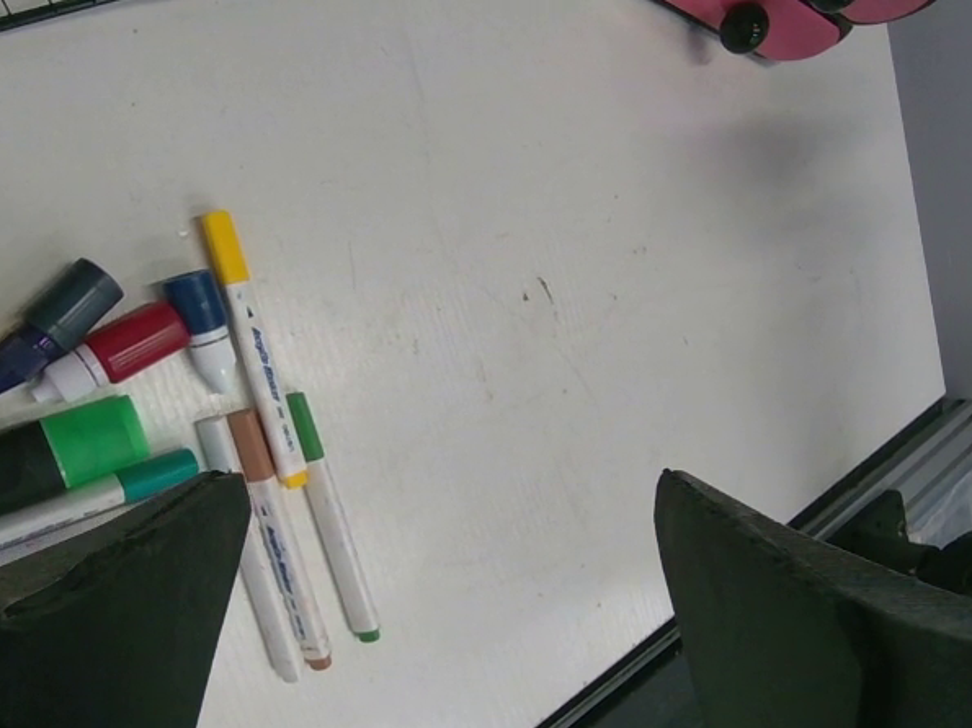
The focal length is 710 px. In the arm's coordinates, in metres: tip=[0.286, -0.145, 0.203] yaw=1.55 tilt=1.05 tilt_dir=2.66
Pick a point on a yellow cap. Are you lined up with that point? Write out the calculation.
Yellow cap: at (221, 232)
Going straight down, the gripper lands at: (183, 448)
Offset right in the image ≈ 0.011 m
Offset up in the image ≈ 0.090 m
Image right, in the arm's axes = (cos(yaw), sin(yaw)) = (cos(1.55), sin(1.55)) = (0.021, 1.000)
Image up, in the arm's axes = (-sin(yaw), cos(yaw)) = (-1.000, 0.021)
Move = offset right * image right + offset up * image up = 0.011 * (0.021, 1.000) + 0.090 * (-1.000, 0.021) = (-0.090, 0.013) m
New position = tip + move = (0.286, -0.145) + (-0.090, 0.013) = (0.196, -0.132) m
Length of the move = sqrt((-0.090)^2 + 0.013^2) = 0.091 m
Lined up (within 0.02 m)? 0.091 >= 0.02, so no
